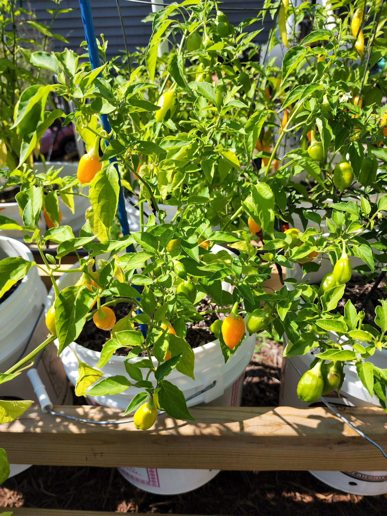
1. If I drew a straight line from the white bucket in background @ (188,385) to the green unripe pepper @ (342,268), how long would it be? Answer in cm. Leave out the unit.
30.3
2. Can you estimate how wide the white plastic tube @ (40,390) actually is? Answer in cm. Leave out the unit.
1.7
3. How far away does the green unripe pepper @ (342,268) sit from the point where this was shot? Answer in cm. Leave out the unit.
58.8
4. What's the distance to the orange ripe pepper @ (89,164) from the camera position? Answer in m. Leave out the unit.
0.604
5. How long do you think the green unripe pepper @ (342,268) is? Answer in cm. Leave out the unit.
4.6
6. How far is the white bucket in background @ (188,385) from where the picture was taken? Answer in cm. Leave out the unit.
75.4
